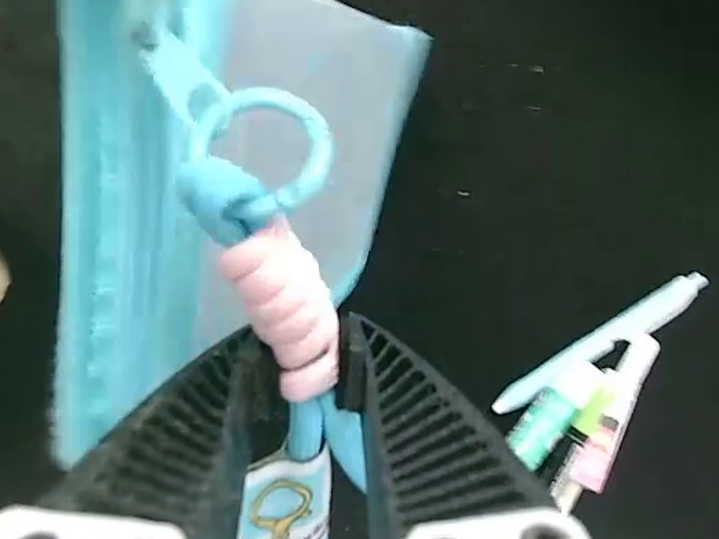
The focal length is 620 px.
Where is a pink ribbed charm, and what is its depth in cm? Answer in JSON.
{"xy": [273, 272], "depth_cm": 11.3}
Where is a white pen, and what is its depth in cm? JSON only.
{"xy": [663, 305], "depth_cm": 34.8}
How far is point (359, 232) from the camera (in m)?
0.324
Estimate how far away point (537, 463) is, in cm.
30.8
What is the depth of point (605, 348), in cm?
33.7
